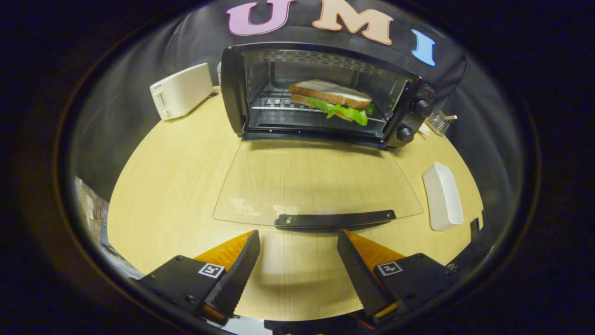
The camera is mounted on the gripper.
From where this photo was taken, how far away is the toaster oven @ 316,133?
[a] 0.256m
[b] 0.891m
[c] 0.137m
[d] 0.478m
a
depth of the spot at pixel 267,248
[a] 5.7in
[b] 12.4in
a
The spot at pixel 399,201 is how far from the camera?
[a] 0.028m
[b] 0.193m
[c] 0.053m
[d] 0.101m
b
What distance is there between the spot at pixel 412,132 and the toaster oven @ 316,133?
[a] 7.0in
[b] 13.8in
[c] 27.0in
a
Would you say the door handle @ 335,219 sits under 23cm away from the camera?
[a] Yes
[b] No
a
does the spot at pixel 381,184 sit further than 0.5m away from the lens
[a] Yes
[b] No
b
